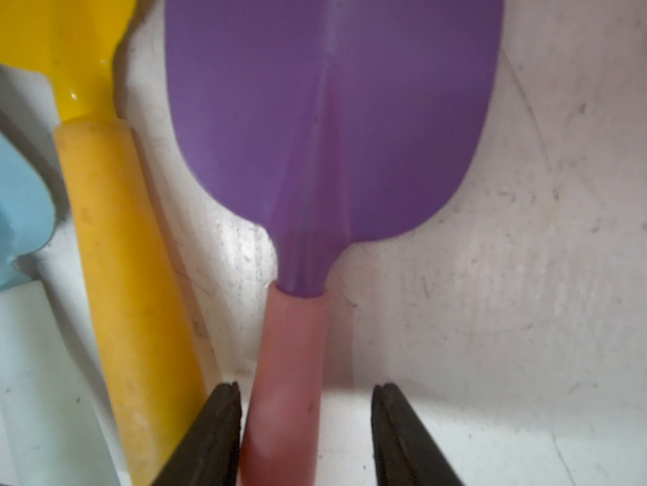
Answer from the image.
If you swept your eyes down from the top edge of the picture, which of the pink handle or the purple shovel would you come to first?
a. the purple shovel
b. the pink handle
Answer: a. the purple shovel
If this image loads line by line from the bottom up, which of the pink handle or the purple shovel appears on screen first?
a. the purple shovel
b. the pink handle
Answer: b. the pink handle
